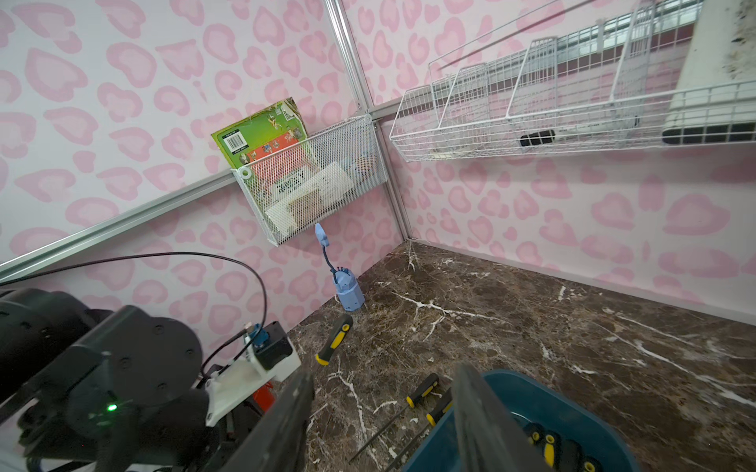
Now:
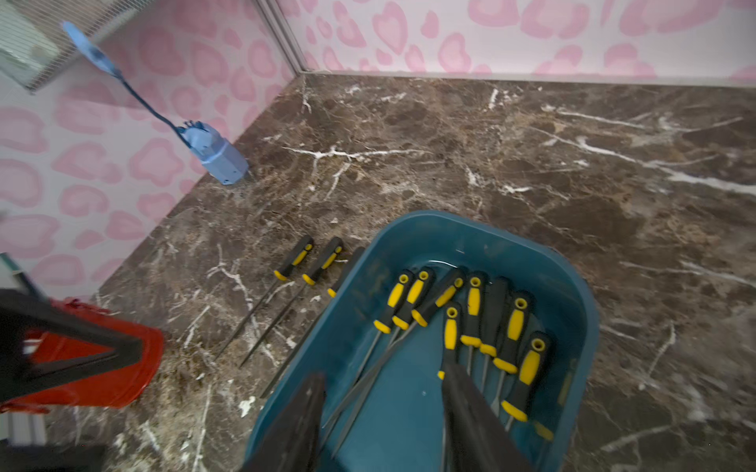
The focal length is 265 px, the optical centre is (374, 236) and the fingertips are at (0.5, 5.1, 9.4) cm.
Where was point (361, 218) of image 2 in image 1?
[453, 363]
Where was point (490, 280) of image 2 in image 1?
[562, 441]
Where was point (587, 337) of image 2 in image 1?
out of view
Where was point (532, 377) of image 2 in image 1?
out of view
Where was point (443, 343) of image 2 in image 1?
out of view
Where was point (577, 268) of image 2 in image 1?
[641, 452]
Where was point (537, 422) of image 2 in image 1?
out of view
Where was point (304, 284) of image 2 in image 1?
[405, 405]
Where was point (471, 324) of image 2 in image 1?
out of view
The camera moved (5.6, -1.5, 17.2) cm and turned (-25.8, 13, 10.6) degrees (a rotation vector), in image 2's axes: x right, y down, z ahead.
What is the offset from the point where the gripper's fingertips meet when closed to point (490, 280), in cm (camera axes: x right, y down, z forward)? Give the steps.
In image 1: (562, 441)
Lens distortion: small, but non-square pixels can throw off triangulation
Depth ≈ 24.5 cm
Right of the camera ≈ 10.7 cm
Down from the camera ≈ 3.8 cm
From the fingertips = (right, down, depth) − fingertips = (10.7, 3.8, 24.5) − (0.5, 5.1, 9.4) = (10.2, -1.3, 15.1) cm
Between the fingers? no
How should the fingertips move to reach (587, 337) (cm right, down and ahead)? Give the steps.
In image 1: out of view, so can't triangulate
Depth ≈ 15.2 cm
Right of the camera ≈ 12.2 cm
Down from the camera ≈ 5.4 cm
From the fingertips = (right, down, depth) − fingertips = (12.2, 5.4, 15.2) − (0.5, 5.1, 9.4) = (11.7, 0.3, 5.8) cm
Between the fingers? no
